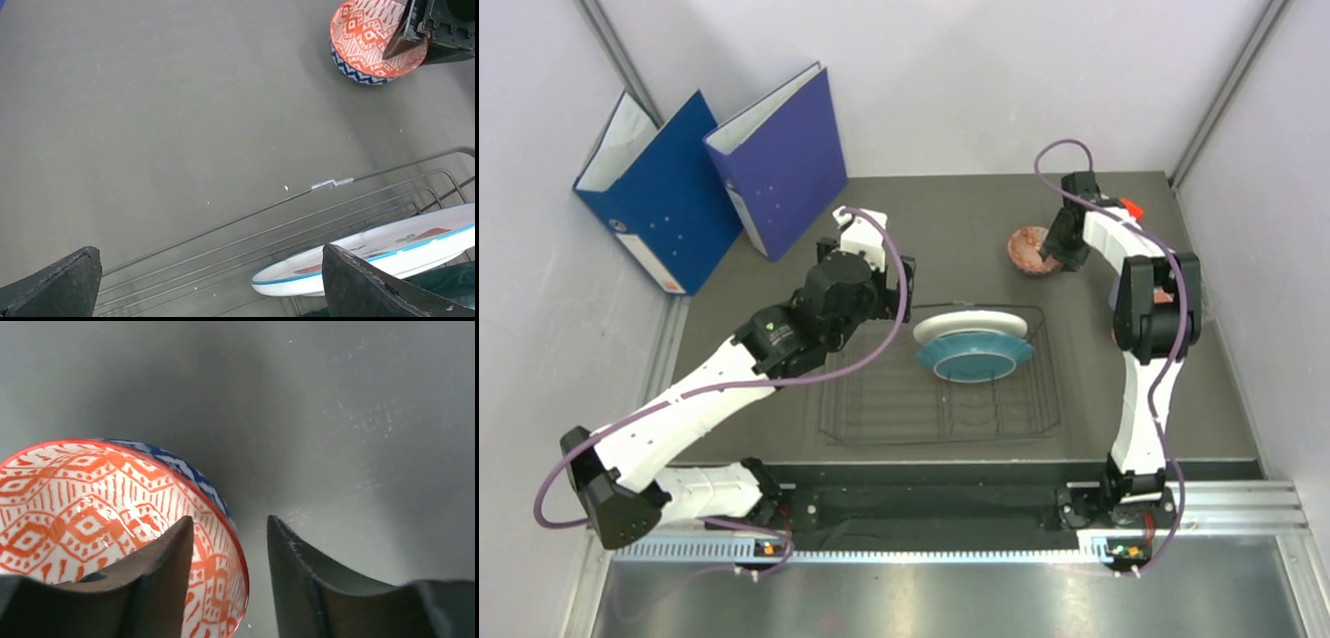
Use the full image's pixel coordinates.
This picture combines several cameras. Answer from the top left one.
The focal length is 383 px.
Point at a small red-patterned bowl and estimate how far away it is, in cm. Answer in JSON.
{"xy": [364, 37], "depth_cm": 49.2}
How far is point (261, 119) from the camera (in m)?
0.472
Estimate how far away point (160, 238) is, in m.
0.424
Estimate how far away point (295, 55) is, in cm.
50.2
